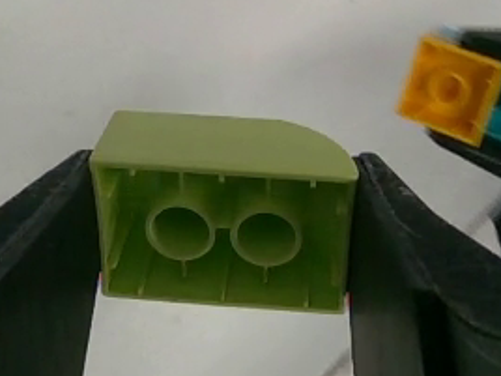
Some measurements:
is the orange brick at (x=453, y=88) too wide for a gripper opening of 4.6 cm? no
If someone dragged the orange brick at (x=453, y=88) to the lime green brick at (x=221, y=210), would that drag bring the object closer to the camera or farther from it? closer
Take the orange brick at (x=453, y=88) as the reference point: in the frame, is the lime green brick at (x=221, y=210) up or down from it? down
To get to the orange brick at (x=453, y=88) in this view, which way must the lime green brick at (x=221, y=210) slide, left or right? right
